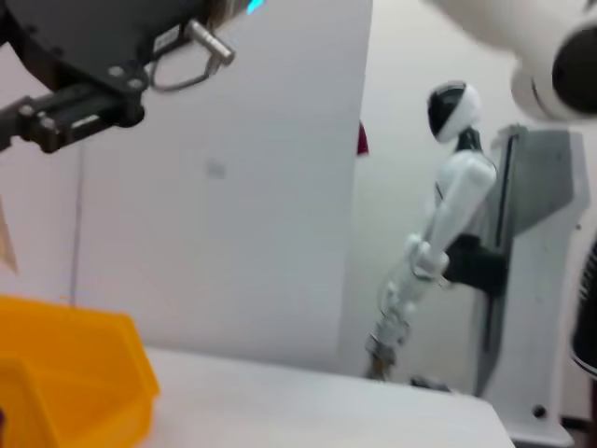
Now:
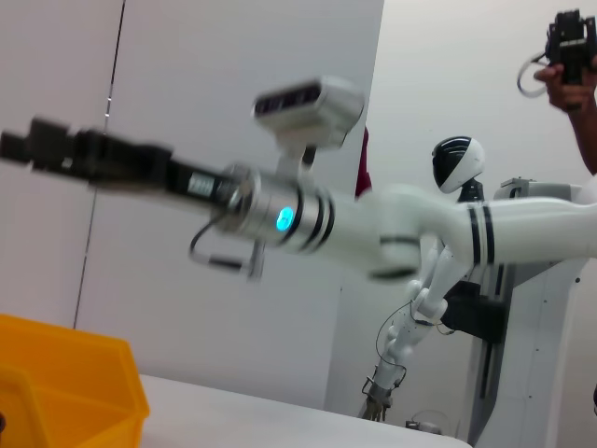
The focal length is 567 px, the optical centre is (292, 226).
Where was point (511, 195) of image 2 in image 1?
[508, 145]
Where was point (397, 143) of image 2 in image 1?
[390, 96]
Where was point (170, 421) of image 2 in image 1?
[180, 396]
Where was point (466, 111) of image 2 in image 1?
[459, 59]
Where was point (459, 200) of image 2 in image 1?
[456, 150]
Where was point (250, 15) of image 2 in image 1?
out of view
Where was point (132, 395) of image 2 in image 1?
[140, 374]
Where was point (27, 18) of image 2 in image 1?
out of view
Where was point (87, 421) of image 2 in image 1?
[92, 404]
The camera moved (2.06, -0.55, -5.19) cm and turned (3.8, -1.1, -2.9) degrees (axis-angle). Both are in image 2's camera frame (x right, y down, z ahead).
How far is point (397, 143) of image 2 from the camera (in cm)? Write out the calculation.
Match in image 1: (390, 96)
Lens distortion: small
With the camera's turn undone = (390, 96) rotated by (-3.8, 1.1, 2.9) degrees = (405, 140)
Parallax in x = 405 − 397 = 8 px, too small to triangulate
Estimated depth ≈ 252.9 cm
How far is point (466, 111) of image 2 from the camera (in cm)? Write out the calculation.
Match in image 1: (459, 59)
Lens distortion: small
With the camera's turn undone = (459, 59) rotated by (-3.8, 1.1, 2.9) degrees = (475, 107)
Parallax in x = 475 − 466 = 9 px, too small to triangulate
Estimated depth ≈ 253.4 cm
